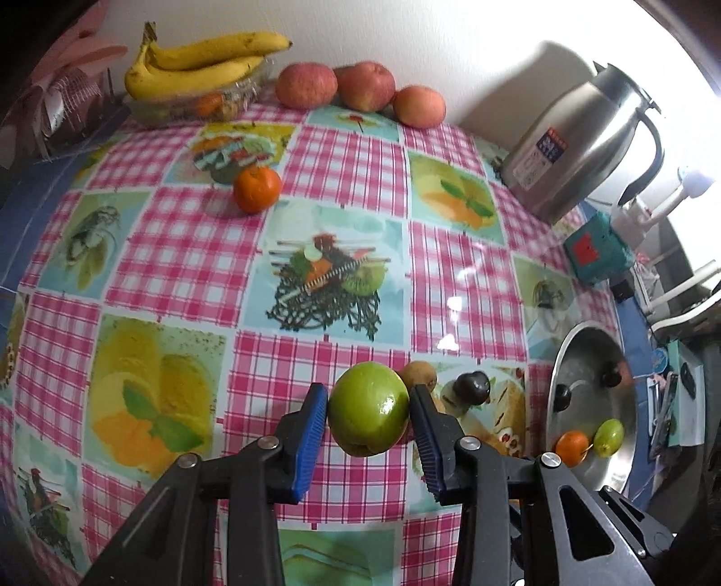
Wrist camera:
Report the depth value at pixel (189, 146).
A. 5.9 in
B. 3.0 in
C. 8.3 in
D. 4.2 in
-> C. 8.3 in
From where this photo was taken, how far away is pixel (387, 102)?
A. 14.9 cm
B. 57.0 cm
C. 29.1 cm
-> C. 29.1 cm
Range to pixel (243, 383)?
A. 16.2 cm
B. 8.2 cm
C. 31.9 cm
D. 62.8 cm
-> A. 16.2 cm
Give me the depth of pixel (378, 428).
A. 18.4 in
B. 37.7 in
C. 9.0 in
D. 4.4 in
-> D. 4.4 in
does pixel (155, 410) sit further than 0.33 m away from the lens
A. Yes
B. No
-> B. No
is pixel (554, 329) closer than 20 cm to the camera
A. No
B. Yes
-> A. No
